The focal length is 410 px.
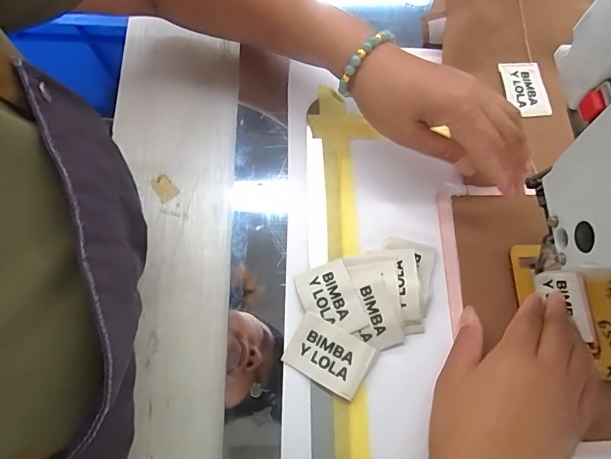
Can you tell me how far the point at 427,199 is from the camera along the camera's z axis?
34.4 cm

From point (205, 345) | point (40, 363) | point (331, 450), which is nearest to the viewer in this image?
point (40, 363)

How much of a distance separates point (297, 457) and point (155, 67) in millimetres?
372

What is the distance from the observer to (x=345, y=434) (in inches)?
11.38

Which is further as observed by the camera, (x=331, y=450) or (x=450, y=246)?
(x=450, y=246)

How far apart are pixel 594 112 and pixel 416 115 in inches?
4.30

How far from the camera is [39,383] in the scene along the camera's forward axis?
0.210 m

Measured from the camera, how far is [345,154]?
14.19 inches

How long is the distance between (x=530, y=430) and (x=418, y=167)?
216 millimetres

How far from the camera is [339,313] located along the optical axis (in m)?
0.307

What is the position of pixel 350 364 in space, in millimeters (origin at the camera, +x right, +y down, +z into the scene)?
(33, 98, 297)

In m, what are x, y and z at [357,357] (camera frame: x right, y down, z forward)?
(0.038, 0.093, 0.298)

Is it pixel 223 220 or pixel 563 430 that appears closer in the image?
pixel 563 430

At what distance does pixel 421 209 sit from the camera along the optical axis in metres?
0.341

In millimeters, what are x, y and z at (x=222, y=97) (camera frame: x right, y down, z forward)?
(-80, -129, 408)

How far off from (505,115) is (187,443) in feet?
1.098

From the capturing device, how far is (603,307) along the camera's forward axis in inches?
12.20

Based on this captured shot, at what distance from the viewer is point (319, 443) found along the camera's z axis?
0.946 ft

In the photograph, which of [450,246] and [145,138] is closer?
[450,246]

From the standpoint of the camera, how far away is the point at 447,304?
31.4 cm

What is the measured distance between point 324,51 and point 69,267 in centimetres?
22.4

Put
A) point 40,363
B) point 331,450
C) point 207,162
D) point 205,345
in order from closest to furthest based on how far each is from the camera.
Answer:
point 40,363 → point 331,450 → point 205,345 → point 207,162

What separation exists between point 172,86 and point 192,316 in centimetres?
22.6
